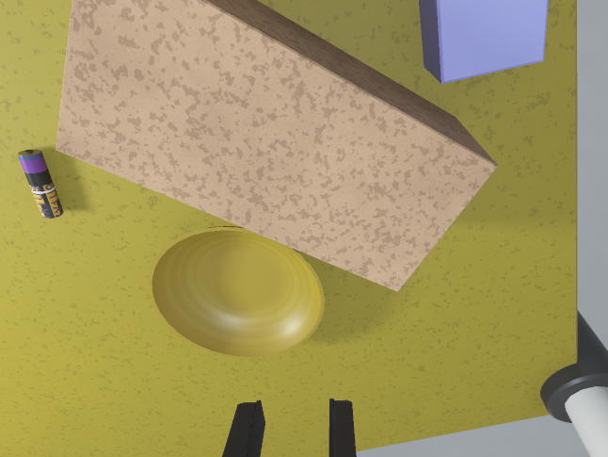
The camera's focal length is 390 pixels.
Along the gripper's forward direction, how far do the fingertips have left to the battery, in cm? 18.4cm.
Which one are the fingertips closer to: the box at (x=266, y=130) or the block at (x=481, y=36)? The box.
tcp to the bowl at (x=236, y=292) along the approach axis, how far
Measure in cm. 19.6cm.
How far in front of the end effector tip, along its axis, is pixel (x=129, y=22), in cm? 10.5cm.
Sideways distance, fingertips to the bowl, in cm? Left 7.7cm.
